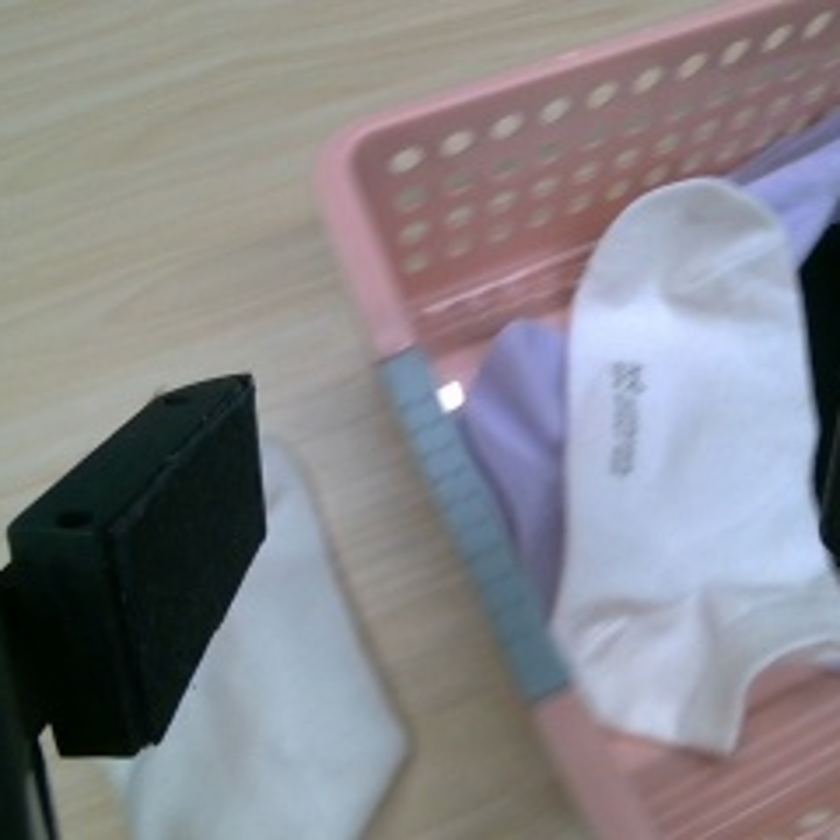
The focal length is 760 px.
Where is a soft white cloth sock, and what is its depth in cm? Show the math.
Position in the image: (701, 589)
Edges: (635, 203), (722, 749)
Size in the image = √((722 − 635)² + (749 − 203)²) = 553 px
Physical size ≈ 16.6 cm
Distance = focal length × physical size / size in the image = 760 × 16.6 / 553 = 22.8 cm
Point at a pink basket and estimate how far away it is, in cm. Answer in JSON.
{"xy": [477, 183], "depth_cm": 22.7}
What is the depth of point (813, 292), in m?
0.258
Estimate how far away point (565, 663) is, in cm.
14.7
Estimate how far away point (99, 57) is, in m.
0.303
